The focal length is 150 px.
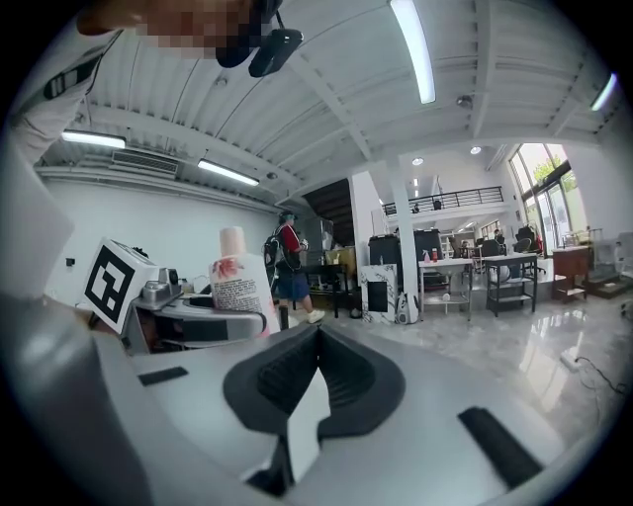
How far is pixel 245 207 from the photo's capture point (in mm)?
3911

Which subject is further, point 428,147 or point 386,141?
point 386,141

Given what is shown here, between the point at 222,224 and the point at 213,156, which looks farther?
the point at 222,224

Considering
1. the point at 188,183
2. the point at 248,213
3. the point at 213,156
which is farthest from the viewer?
the point at 248,213

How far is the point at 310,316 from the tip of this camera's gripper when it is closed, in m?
2.403

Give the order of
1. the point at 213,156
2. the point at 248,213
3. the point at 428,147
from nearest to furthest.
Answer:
1. the point at 428,147
2. the point at 213,156
3. the point at 248,213

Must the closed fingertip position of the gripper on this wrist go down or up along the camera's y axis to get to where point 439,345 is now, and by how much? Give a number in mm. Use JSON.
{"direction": "down", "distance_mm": 891}

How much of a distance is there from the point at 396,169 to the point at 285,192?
2914mm

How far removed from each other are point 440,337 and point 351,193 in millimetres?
2928

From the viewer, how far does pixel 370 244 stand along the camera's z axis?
286.9 centimetres

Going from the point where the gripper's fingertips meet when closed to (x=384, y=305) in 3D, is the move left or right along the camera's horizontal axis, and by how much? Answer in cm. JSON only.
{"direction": "right", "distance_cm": 92.0}

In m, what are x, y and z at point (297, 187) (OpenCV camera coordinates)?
(-0.559, -1.654, 3.538)

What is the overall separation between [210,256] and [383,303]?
3862mm

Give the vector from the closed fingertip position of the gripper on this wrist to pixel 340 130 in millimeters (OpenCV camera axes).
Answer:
(311, -1818, 1685)

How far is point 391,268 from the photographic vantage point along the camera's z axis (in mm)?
1911

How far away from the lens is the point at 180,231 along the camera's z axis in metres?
2.668

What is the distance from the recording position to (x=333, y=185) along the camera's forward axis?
3.587 m

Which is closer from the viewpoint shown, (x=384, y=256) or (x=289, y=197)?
(x=384, y=256)

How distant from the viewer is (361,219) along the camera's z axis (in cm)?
317.0

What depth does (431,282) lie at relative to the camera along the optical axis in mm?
2201

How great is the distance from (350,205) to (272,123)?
2.746 metres

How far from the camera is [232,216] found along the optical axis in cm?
375.8

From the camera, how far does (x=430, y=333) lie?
4.619 ft

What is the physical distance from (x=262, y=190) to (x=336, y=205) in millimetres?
2112

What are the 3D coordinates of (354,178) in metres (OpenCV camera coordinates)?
(0.790, -1.696, 3.128)

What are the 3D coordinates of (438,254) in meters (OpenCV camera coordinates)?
(1.988, 0.019, 2.117)

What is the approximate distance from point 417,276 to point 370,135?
2.514 metres
